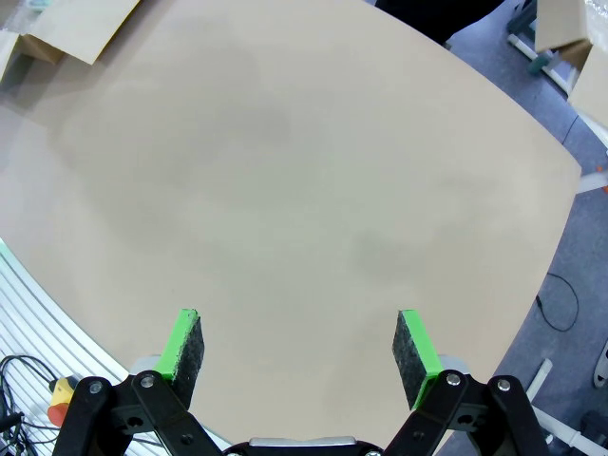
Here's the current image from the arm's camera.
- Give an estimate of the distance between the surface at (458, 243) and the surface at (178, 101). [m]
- 0.396 metres
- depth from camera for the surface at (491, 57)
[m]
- 1.285 metres
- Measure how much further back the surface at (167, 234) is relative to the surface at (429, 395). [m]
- 0.301 metres
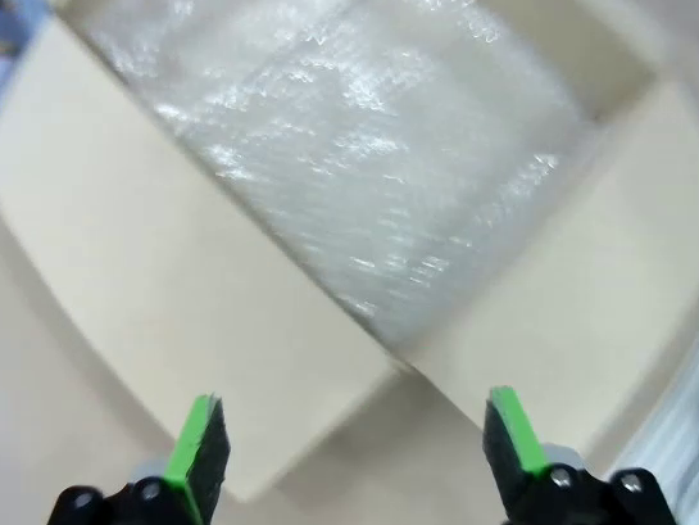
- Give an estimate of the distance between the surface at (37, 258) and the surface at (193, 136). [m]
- 0.148 metres
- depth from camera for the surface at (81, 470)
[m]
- 0.303 metres
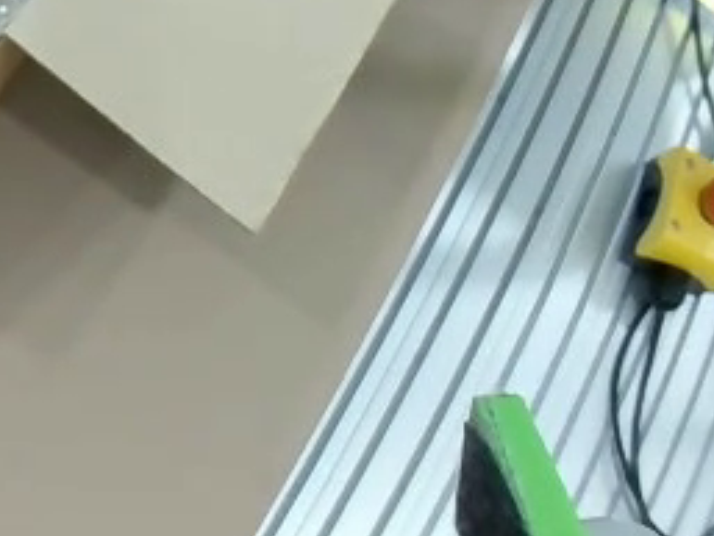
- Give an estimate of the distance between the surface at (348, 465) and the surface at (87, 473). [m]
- 0.227 metres
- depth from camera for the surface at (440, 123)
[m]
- 0.506 metres
